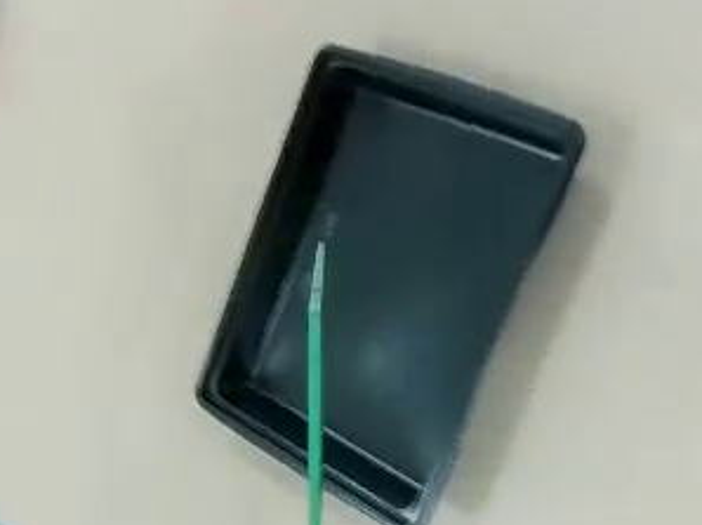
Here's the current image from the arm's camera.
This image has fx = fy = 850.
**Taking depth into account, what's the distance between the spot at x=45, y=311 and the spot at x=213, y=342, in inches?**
7.1 inches

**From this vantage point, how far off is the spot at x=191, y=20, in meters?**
0.485 meters

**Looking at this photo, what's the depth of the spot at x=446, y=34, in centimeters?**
39.6 centimeters

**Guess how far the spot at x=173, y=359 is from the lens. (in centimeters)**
47.0 centimeters

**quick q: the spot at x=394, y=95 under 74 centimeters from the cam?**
yes

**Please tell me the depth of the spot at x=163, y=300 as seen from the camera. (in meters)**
0.478 meters

